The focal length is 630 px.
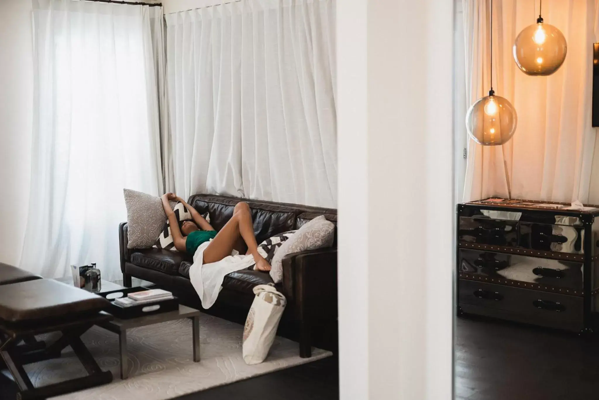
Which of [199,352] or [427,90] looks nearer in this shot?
[427,90]

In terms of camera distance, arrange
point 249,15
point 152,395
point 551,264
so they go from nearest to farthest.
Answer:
1. point 551,264
2. point 152,395
3. point 249,15

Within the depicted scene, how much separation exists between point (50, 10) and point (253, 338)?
12.6 ft

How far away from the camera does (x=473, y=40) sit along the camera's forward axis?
2178mm

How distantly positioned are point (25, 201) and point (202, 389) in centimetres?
337

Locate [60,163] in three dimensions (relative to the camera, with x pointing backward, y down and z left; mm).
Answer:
(-5859, -335, 2204)

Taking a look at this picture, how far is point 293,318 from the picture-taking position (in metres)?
3.75

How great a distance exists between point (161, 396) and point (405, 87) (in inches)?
78.7

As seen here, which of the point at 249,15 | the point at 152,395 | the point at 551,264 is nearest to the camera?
the point at 551,264

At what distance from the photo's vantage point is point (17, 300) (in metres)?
3.35

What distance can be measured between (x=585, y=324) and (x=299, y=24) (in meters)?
3.55

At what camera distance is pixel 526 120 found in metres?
2.09

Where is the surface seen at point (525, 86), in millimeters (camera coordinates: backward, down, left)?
(-2072, -371, -737)

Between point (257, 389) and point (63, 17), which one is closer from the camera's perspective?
point (257, 389)

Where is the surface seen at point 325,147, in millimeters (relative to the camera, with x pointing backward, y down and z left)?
(-4812, -397, -196)

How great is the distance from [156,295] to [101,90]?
9.60ft

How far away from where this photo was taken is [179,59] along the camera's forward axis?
20.2ft

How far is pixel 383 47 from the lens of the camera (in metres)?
2.23

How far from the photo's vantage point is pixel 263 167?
17.8 ft

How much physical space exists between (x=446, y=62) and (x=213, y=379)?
83.8 inches

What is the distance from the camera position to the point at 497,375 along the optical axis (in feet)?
7.88

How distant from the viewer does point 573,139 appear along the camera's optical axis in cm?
200

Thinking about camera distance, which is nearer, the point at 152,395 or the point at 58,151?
the point at 152,395
